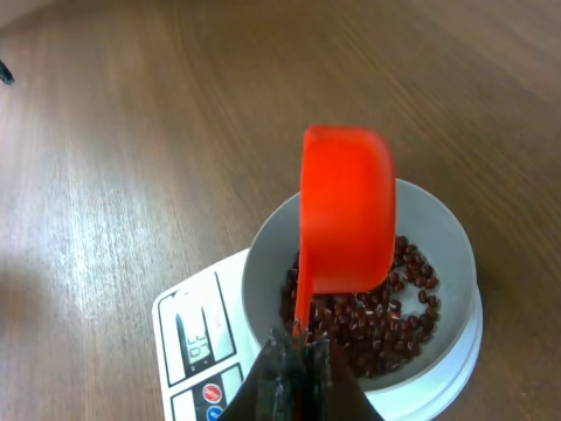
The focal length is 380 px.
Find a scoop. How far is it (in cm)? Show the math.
Position in the image: (348, 192)
Endpoints: (301, 227), (394, 231)
Span in pixels = √((394 − 301)² + (231 − 227)²) = 93 px
Actual span ≈ 2.7 cm
Depth = focal length × actual span ÷ span in pixels = 380 × 2.7 ÷ 93 = 11.0 cm
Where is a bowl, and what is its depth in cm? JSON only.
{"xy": [429, 223], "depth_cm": 21.6}
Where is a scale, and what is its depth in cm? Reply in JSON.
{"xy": [206, 345], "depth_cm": 26.5}
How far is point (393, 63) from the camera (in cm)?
40.1
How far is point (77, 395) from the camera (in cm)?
29.2
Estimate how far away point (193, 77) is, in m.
0.48
